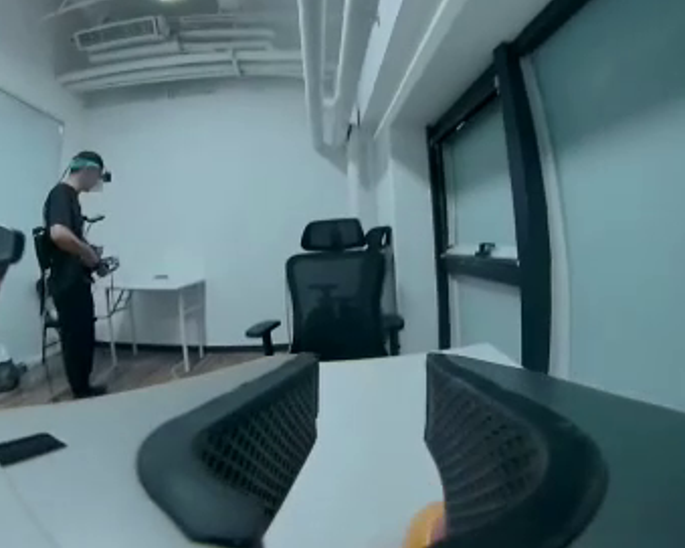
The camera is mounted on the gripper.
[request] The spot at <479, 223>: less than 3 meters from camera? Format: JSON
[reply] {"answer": true}
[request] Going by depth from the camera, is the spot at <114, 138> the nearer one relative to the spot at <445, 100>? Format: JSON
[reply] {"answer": false}
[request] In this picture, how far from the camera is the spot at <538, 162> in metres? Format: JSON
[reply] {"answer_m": 0.94}
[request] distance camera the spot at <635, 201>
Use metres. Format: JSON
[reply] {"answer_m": 0.59}
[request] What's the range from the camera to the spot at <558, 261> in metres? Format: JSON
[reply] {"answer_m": 0.96}
